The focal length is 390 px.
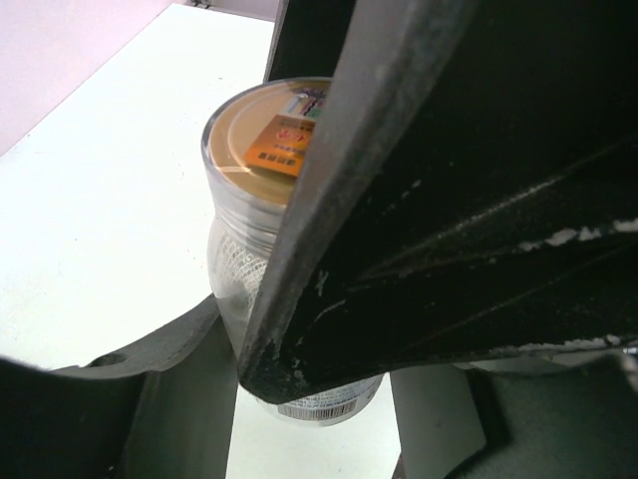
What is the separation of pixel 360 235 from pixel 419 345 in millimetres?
24

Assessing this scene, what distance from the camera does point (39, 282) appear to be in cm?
46.8

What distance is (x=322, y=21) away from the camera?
0.09 meters

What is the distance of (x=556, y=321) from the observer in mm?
56

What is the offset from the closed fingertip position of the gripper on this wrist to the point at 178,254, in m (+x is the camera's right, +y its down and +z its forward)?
(-0.172, -0.003, 0.321)

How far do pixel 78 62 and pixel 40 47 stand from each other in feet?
0.20

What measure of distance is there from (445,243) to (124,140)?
637 mm

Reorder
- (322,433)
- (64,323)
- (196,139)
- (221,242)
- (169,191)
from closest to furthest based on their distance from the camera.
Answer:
1. (221,242)
2. (322,433)
3. (64,323)
4. (169,191)
5. (196,139)

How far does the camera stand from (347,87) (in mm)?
44

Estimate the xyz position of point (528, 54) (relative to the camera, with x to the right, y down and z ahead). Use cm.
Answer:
(2.0, -1.8, 3.7)

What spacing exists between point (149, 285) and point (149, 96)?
352mm

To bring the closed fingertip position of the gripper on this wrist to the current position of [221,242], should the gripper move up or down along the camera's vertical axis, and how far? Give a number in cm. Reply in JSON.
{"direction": "up", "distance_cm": 1.8}

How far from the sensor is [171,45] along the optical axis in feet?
2.33

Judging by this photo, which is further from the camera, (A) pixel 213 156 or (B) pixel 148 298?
(B) pixel 148 298

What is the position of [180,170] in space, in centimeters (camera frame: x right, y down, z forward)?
(-19.7, -10.1, 54.2)

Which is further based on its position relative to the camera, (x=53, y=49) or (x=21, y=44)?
(x=53, y=49)

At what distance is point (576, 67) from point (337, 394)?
8.7 cm

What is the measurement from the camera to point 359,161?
4.2 centimetres

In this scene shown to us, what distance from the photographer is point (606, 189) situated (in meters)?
0.05

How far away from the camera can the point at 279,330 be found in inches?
2.47

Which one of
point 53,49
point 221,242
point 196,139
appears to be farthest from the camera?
point 53,49

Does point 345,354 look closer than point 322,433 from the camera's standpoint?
Yes

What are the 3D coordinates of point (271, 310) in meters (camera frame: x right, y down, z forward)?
(-0.008, 0.011, 0.062)

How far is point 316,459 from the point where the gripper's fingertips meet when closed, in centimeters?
27.2

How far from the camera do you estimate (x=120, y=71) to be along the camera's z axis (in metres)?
0.68

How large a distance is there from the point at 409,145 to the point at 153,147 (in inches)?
23.76

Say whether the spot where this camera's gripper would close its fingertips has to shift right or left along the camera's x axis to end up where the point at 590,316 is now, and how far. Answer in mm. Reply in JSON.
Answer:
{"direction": "right", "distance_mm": 41}
